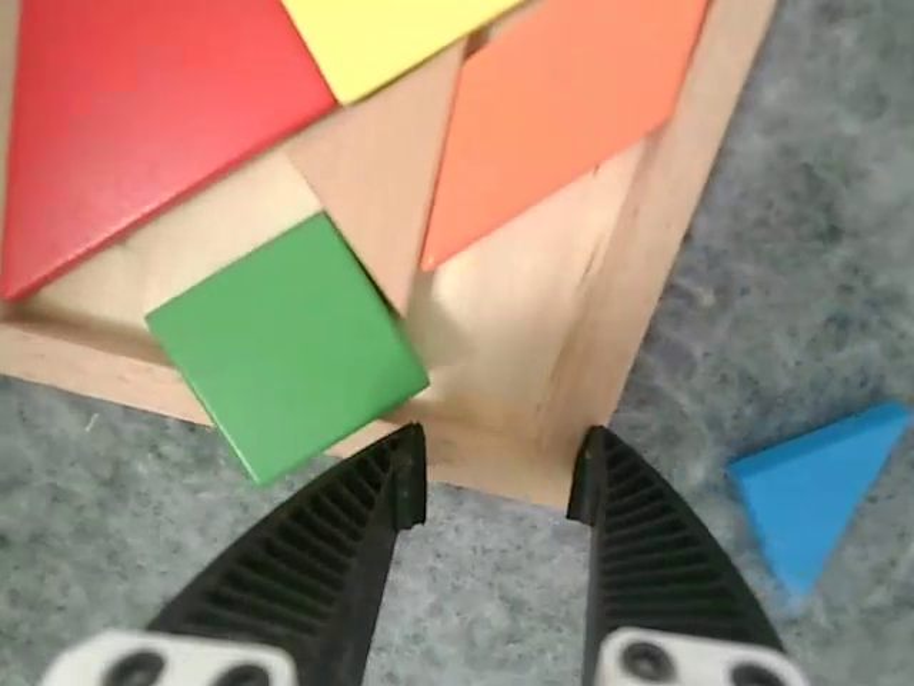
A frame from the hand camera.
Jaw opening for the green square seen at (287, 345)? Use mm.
37

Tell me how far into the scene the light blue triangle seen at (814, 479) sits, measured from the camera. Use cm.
13.1

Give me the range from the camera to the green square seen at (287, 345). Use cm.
11.4

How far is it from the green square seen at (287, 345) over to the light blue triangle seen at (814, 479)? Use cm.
10.6

